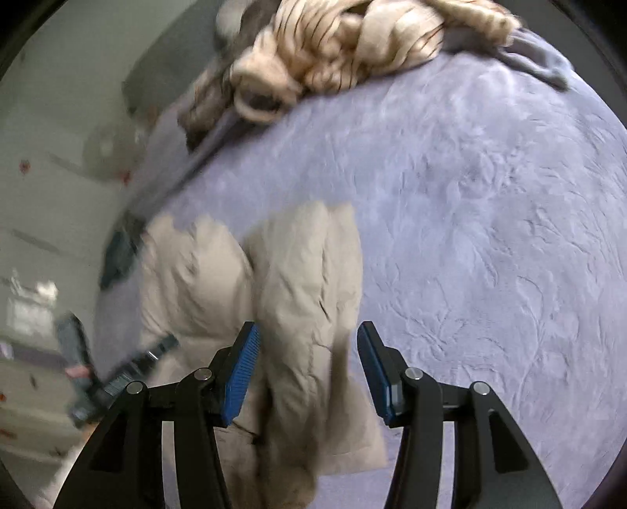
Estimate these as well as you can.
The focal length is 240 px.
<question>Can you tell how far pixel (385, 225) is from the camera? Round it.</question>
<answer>about 0.22 metres</answer>
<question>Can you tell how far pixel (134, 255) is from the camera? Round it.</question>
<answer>about 0.64 metres</answer>
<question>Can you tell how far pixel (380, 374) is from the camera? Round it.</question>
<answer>about 0.08 metres</answer>
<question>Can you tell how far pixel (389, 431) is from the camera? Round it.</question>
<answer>about 0.14 metres</answer>
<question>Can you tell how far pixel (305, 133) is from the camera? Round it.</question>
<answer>about 0.35 metres</answer>
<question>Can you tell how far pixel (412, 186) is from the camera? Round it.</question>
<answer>about 0.22 metres</answer>
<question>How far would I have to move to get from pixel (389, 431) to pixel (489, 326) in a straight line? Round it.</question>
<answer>about 0.12 metres</answer>
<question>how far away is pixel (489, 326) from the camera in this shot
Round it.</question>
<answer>about 0.15 metres</answer>
